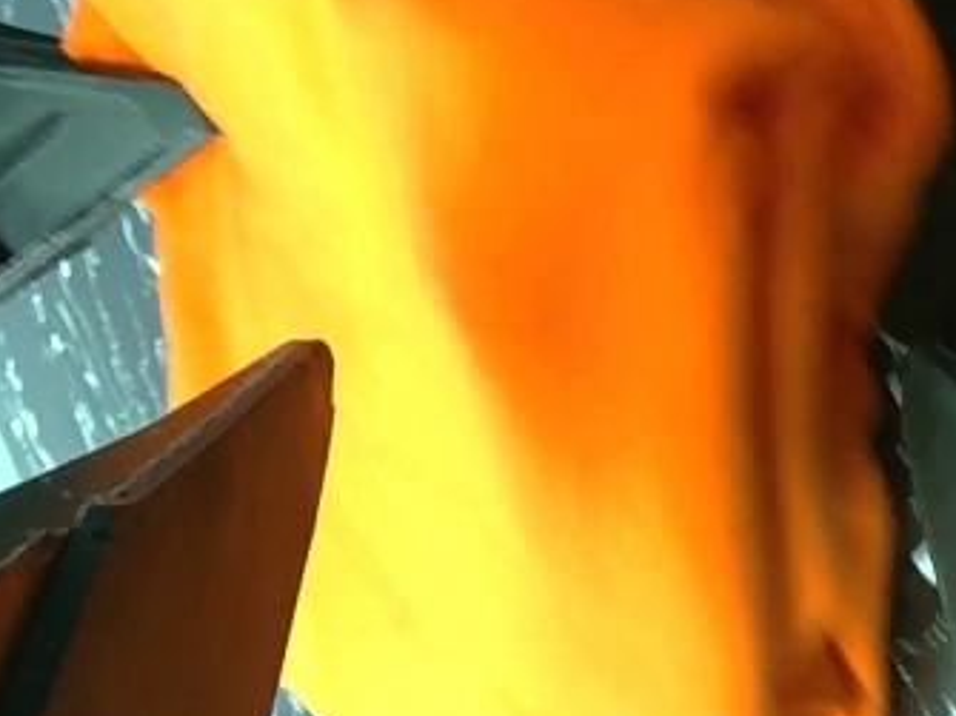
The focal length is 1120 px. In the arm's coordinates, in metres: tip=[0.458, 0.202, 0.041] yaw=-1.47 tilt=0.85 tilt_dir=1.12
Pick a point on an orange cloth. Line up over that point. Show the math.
Orange cloth: pixel (580, 144)
Going straight down, the gripper lands at: (645, 348)
Gap right in the picture ≈ -0.010 m
Gap up in the picture ≈ 0.027 m
Picture right, in the arm's axes = (cos(yaw), sin(yaw)) = (cos(-1.47), sin(-1.47)) = (0.101, -0.995)
Picture up, in the arm's axes = (-sin(yaw), cos(yaw)) = (0.995, 0.101)
Move = gap right × picture right + gap up × picture up = -0.010 × (0.101, -0.995) + 0.027 × (0.995, 0.101) = (0.026, 0.013) m
Goal = tip + move = (0.458, 0.202) + (0.026, 0.013) = (0.484, 0.215) m
Distance to move = √(0.026² + 0.013²) = 0.029 m
Lined up before moving (within 0.02 m)? 0.029 ≥ 0.02, so no
